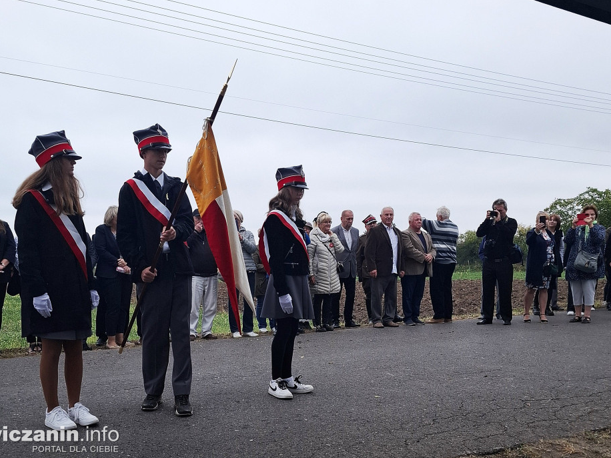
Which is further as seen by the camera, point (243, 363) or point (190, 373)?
point (243, 363)

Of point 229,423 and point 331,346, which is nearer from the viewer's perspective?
point 229,423

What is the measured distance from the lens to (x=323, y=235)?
11.4 meters

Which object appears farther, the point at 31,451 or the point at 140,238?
the point at 140,238

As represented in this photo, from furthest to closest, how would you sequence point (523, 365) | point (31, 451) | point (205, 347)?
point (205, 347), point (523, 365), point (31, 451)

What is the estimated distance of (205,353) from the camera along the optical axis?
8332 millimetres

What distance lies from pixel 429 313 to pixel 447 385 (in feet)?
32.7

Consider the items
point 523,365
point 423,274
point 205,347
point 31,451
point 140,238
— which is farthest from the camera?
point 423,274

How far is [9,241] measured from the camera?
8.64 metres

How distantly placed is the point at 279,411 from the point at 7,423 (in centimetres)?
216

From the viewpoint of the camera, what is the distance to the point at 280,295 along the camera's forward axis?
5799 mm

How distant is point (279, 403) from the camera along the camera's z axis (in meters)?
5.56

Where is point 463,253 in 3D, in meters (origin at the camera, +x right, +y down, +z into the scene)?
(16.01, 2.49, 62.58)

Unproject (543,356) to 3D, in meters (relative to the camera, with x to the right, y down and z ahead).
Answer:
(3.08, 1.65, 8.02)

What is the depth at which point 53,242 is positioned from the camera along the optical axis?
4.73 meters

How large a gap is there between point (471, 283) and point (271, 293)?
23047mm

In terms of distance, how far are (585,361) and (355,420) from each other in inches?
164

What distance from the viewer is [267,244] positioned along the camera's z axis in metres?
5.98

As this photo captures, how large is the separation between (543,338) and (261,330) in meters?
4.68

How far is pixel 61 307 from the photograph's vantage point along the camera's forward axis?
4.67 m

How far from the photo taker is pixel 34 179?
15.8 feet

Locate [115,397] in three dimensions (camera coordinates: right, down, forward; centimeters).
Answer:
(-175, 156, 569)

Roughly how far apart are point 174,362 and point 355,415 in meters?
1.58
